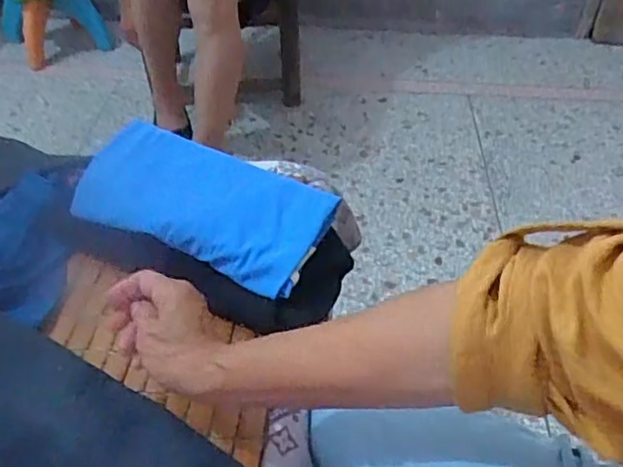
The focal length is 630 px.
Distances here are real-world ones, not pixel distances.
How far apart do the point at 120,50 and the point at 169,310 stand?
67.37 inches

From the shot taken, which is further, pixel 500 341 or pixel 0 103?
pixel 0 103

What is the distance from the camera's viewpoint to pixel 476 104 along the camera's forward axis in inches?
69.80

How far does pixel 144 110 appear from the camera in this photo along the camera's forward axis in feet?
5.576

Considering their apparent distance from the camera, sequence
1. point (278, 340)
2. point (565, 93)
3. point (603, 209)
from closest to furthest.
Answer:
point (278, 340)
point (603, 209)
point (565, 93)

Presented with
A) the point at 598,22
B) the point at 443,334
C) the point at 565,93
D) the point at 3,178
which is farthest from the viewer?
the point at 598,22

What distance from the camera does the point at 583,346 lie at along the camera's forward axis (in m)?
0.302

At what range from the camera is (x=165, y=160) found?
0.634 m

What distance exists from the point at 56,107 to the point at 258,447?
1526 mm

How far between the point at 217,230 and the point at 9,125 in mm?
1340

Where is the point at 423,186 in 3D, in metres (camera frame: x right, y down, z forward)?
(0.267, -0.113, 1.482)

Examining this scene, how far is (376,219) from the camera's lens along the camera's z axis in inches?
54.22

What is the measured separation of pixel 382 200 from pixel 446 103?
52.4 cm

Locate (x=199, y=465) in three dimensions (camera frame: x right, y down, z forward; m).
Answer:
(-0.081, 0.168, 0.454)

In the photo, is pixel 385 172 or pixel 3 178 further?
pixel 385 172

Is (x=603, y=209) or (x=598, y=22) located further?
(x=598, y=22)

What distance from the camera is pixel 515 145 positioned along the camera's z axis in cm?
162.1

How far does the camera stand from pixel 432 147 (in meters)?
1.603

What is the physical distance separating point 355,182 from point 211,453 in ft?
3.515

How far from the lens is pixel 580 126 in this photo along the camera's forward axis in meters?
1.701

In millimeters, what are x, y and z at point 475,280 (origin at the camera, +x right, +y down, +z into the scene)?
(89, 26, 339)

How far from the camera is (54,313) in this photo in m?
0.603

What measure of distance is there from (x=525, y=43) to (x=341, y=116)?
822 mm
